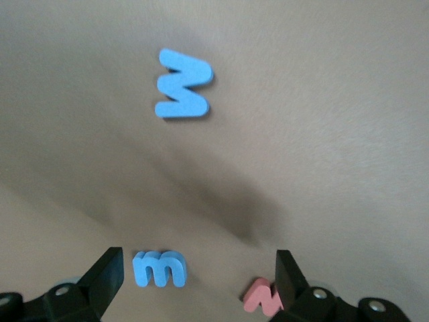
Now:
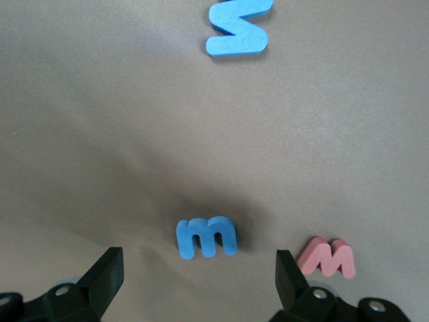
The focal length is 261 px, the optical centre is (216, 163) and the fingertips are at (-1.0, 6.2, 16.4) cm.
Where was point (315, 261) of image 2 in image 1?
[256, 300]
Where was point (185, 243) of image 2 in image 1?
[140, 273]
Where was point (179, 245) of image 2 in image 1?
[135, 273]
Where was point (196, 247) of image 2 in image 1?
[149, 277]
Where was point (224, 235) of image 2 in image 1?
[174, 269]
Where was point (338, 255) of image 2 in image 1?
[277, 297]
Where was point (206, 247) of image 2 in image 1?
[157, 278]
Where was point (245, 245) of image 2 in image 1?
[194, 279]
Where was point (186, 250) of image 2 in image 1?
[141, 279]
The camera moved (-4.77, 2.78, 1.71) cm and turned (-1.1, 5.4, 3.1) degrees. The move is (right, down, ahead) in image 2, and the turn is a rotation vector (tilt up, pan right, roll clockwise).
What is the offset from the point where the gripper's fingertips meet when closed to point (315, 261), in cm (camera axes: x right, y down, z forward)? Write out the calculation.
In image 1: (256, 300)
Lens distortion: small
Without the rotation = (256, 300) rotated by (1.1, -5.4, -3.1) degrees = (238, 291)
Parallax in x = 238 - 315 = -77 px
Pixels from centre = 238 - 216 = 22 px
Depth = (focal length * move right - pixels from centre * move ahead) / parallax = (261 * (-4.77) - 22 * 1.71) / (-77) = (-1244.97 - 37.62) / (-77) = -1282.59 / (-77) = 16.7 cm
Right of the camera = (x - centre x) * depth / focal length = (315 - 216) * 16.7 / 261 = 6.3 cm
Down from the camera = (y - centre y) * depth / focal length = (261 - 163) * 16.7 / 261 = 6.3 cm
From the fingertips = (right, down, depth) - fingertips = (6.3, 6.3, 16.7) - (-1.0, 6.2, 16.4) = (7.3, 0.1, 0.3) cm
Between the fingers? no
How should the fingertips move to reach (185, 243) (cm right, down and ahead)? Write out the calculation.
In image 1: (140, 273)
Lens distortion: small
Without the rotation = (140, 273) rotated by (1.1, -5.4, -3.1) degrees = (119, 275)
Parallax in x = 119 - 185 = -66 px
Pixels from centre = 119 - 216 = -97 px
Depth = (focal length * move right - pixels from centre * move ahead) / parallax = (261 * (-4.77) - (-97) * 1.71) / (-66) = (-1244.97 - (-165.87)) / (-66) = -1079.1 / (-66) = 16.3 cm
Right of the camera = (x - centre x) * depth / focal length = (185 - 216) * 16.3 / 261 = -1.9 cm
Down from the camera = (y - centre y) * depth / focal length = (243 - 163) * 16.3 / 261 = 5.0 cm
From the fingertips = (right, down, depth) - fingertips = (-1.9, 5.0, 16.3) - (-1.0, 6.2, 16.4) = (-0.9, -1.2, -0.1) cm
Between the fingers? maybe
